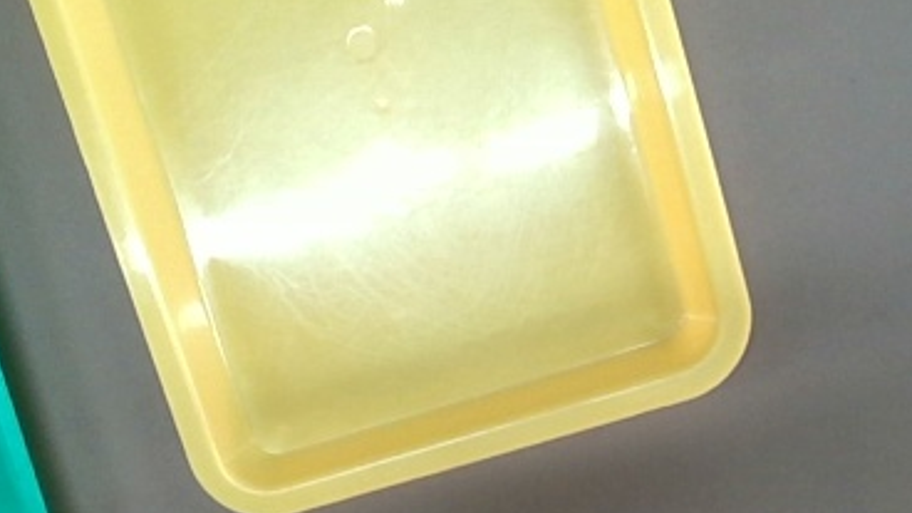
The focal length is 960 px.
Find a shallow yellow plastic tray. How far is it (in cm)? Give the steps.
Pixel: (360, 28)
Edge pixels: (90, 173), (669, 7)
Size in the image = sqrt((669 - 90)^2 + (173 - 7)^2) = 602 px
True size ≈ 26.3 cm
Distance = focal length * true size / size in the image = 960 * 26.3 / 602 = 41.9 cm
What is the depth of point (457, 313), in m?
0.457
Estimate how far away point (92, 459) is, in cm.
47.5
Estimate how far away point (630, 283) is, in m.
0.452
